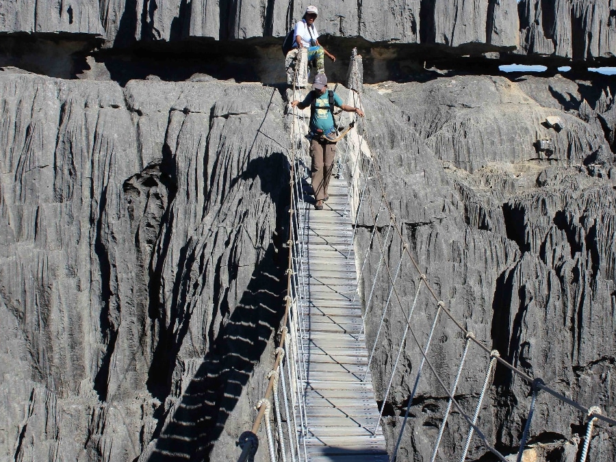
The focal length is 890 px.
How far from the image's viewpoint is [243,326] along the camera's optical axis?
12.9 m

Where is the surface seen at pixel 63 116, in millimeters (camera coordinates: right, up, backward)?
(-4415, 2065, -16079)

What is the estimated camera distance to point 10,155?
52.1 feet

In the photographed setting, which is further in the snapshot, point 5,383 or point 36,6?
point 36,6

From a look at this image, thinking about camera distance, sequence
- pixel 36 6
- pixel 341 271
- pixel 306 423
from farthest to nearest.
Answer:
pixel 36 6 > pixel 341 271 > pixel 306 423

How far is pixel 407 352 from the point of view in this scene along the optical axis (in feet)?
45.6

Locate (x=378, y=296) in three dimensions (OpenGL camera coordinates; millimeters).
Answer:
(1109, -1037, -14026)

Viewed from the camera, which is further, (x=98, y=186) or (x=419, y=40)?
(x=419, y=40)

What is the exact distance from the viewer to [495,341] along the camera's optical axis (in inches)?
594

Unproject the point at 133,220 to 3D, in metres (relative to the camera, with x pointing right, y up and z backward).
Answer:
(-3.07, 0.18, -15.75)

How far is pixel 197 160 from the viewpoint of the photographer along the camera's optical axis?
15501 millimetres

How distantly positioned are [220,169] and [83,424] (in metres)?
4.73

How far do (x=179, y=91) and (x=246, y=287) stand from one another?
5176 mm

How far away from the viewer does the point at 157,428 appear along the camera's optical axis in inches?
519

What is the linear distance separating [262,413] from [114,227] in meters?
9.85

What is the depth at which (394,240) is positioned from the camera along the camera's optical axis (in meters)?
14.3

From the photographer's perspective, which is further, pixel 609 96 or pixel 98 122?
pixel 609 96

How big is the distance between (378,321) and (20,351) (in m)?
6.06

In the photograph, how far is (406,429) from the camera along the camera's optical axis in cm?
1392

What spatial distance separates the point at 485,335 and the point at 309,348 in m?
6.34

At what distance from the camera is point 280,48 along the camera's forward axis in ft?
59.9

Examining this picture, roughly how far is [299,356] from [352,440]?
3.69 ft

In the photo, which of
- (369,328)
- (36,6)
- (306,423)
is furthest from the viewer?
(36,6)
